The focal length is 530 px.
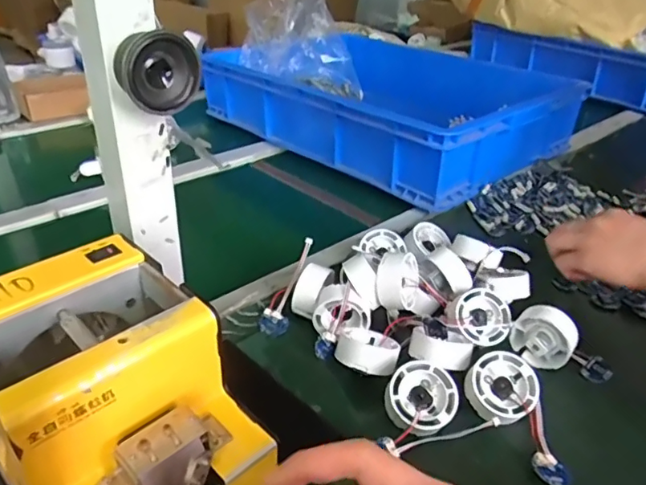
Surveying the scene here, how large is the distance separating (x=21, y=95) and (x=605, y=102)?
123.8 centimetres

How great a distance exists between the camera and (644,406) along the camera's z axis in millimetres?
491

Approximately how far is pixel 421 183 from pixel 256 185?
450mm

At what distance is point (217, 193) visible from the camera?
112.0cm

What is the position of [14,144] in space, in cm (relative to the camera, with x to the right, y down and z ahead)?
(-61.0, -19.3, 104.6)

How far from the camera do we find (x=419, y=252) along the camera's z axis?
1.966ft

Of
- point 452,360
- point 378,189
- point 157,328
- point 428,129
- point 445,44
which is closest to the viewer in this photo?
point 157,328

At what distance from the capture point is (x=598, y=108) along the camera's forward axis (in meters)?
1.235

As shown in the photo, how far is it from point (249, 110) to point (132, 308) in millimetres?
685

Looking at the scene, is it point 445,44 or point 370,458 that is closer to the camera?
point 370,458

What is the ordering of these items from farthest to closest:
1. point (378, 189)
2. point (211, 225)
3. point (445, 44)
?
point (445, 44) → point (211, 225) → point (378, 189)

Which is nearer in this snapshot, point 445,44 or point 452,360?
point 452,360

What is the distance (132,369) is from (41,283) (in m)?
0.097

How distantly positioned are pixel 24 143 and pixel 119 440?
0.948 metres

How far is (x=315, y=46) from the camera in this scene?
1.045m

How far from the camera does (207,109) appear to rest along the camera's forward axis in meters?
1.061

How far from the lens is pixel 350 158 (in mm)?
816

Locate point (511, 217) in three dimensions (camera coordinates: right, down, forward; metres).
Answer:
(0.259, -0.035, 0.727)

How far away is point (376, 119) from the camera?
741mm

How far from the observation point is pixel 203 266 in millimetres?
1185

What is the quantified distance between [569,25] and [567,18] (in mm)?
17

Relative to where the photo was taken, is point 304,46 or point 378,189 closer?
point 378,189

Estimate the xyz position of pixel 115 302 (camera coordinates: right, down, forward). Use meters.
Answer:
(-0.143, 0.041, 0.366)
